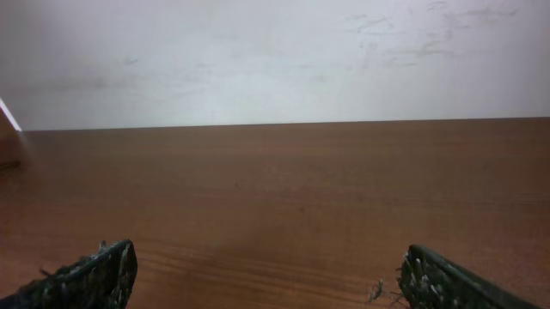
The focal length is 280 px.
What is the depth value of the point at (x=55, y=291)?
0.061m

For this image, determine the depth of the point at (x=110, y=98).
0.743m

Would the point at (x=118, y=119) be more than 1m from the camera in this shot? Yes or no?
no

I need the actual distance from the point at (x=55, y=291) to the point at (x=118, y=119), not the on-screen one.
0.819m

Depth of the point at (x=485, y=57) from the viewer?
0.489m

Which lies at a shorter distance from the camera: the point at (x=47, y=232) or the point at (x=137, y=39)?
the point at (x=47, y=232)

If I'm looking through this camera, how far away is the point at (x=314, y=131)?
0.589m

